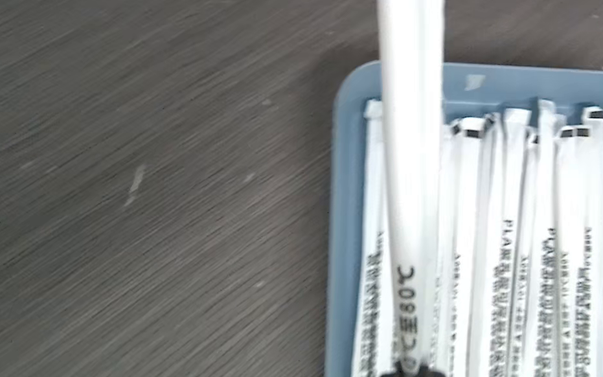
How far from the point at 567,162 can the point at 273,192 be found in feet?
0.575

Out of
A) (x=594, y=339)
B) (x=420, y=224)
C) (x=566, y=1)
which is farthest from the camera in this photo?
(x=566, y=1)

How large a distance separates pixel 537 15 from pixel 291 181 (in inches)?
7.38

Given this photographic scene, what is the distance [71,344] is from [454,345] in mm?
202

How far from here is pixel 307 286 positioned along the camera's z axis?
255 millimetres

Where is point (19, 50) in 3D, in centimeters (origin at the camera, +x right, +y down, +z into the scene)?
(-15.2, -7.4, 28.0)

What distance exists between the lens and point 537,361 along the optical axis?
22.8cm

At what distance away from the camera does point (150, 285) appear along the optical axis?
26.3cm

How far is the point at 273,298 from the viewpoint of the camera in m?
0.256

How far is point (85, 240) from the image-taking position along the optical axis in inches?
10.55

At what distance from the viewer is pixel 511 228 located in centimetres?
23.3

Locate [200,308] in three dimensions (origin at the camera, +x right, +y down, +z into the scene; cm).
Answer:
(-5.1, 6.0, 26.0)

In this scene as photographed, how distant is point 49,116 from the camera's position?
0.275m

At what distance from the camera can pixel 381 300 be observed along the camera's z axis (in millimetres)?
233

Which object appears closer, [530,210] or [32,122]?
[530,210]

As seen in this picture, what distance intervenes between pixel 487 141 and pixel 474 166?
16 mm

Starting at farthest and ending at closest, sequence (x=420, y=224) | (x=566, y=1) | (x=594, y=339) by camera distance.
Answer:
1. (x=566, y=1)
2. (x=594, y=339)
3. (x=420, y=224)

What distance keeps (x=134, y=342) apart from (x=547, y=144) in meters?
0.252

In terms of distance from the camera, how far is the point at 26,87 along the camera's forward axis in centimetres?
27.8

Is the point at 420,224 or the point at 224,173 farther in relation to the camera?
the point at 224,173

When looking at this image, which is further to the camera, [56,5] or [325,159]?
[56,5]

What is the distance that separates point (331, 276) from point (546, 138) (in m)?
0.146

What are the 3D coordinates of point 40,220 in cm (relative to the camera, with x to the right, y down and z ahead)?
(-13.3, 1.4, 27.1)
